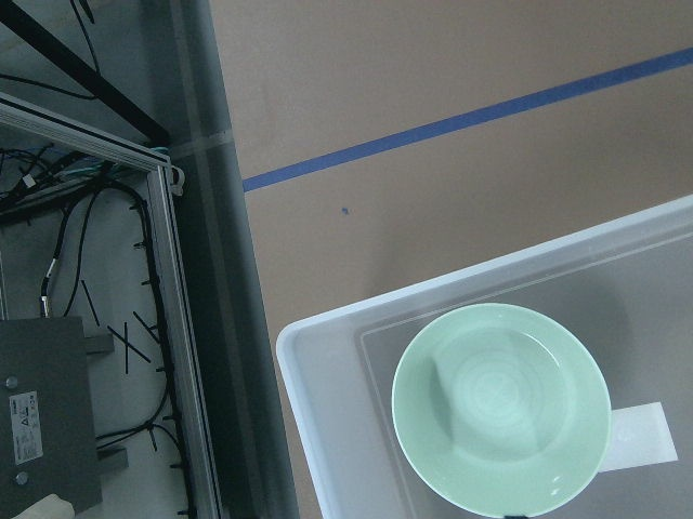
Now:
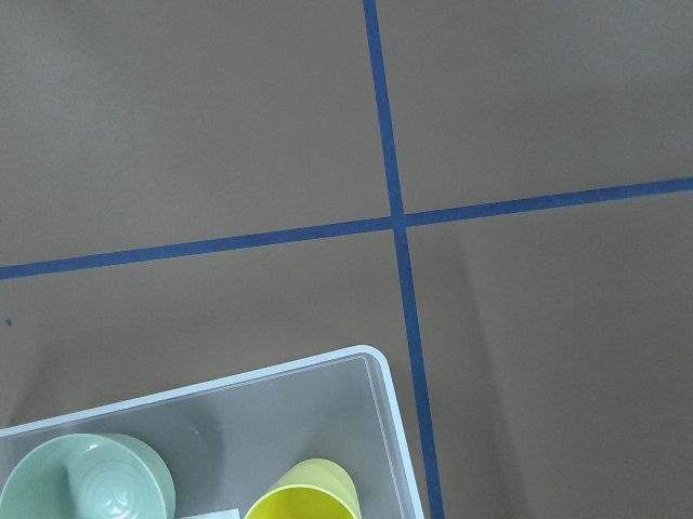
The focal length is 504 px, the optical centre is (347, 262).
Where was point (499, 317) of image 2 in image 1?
out of view
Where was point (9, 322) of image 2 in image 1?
[345, 211]
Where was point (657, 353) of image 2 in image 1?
out of view
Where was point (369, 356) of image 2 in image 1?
out of view
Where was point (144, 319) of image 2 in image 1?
[506, 187]
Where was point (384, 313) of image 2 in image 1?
out of view
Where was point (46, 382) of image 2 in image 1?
[395, 271]
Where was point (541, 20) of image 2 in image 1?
out of view
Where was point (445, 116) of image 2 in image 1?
out of view
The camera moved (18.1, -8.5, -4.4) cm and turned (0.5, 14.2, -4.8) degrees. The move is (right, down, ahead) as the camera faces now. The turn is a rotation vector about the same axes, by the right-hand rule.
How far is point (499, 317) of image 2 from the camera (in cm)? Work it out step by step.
Match in image 1: out of view, so can't triangulate
Estimated depth: about 37.5 cm
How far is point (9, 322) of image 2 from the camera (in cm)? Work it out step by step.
Match in image 1: (345, 211)
Lens distortion: small
With the camera's turn undone = (345, 211) rotated by (-0.5, -14.2, 4.8) degrees = (222, 209)
Shift in x = 222 - 9 = 213 px
Pixels from centre = 222 - 347 = -125 px
Depth = (focal length * move right - pixels from centre * move ahead) / shift = (504 * 18.1 - (-125) * (-4.4)) / 213 = (9122.4 - 550) / 213 = 8572.4 / 213 = 40.2 cm
